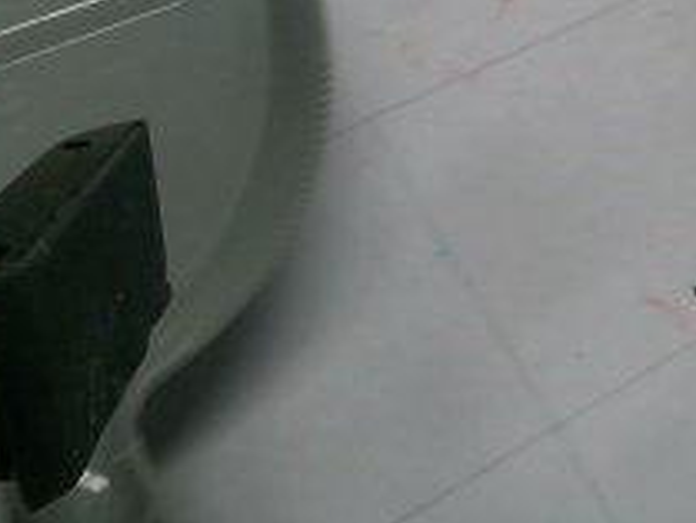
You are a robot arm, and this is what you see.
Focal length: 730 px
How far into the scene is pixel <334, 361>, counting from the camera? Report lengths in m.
Pixel <334, 361> sits about 0.171 meters away.
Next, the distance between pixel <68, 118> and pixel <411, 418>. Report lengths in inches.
Best guess: 4.6 inches.
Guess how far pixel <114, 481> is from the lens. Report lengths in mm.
Estimated at 154 millimeters.
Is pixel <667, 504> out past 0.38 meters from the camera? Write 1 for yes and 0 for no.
0
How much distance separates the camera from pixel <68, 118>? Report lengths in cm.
19.4 centimeters from the camera.
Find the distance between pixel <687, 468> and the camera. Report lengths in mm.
About 160 millimeters from the camera.
